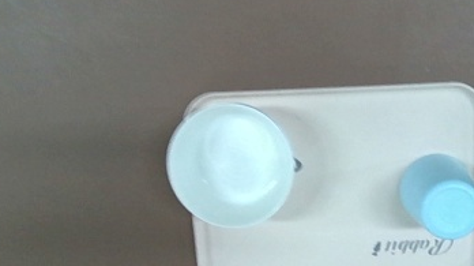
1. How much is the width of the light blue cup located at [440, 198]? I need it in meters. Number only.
0.063
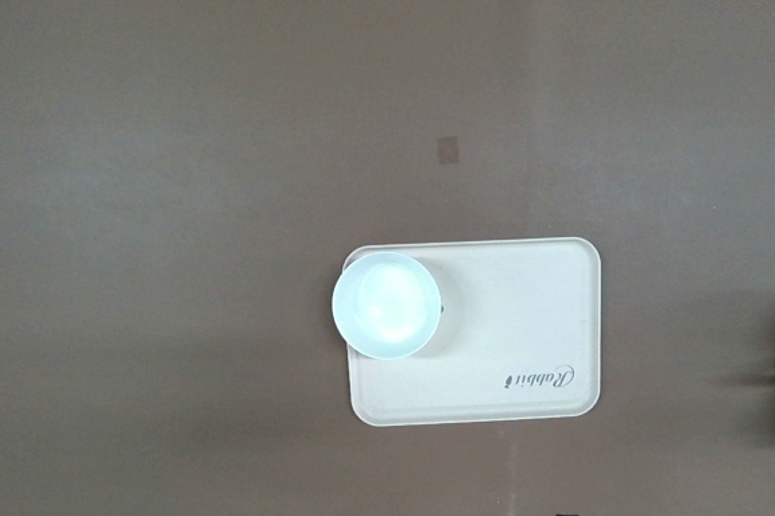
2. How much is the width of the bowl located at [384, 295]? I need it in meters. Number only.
0.121
